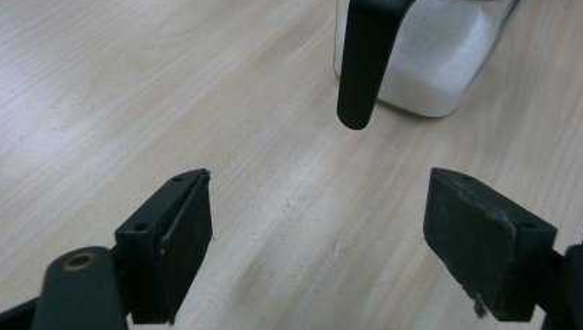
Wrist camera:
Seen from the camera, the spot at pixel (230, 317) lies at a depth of 0.120 m.
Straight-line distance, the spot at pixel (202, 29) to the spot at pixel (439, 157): 0.177 m.
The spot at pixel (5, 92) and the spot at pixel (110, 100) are 0.073 m apart.
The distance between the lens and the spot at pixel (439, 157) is 0.151 m.
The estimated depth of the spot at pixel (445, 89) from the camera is 0.150 m.
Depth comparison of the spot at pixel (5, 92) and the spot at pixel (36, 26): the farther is the spot at pixel (36, 26).
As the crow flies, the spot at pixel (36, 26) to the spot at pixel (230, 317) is 0.259 m.
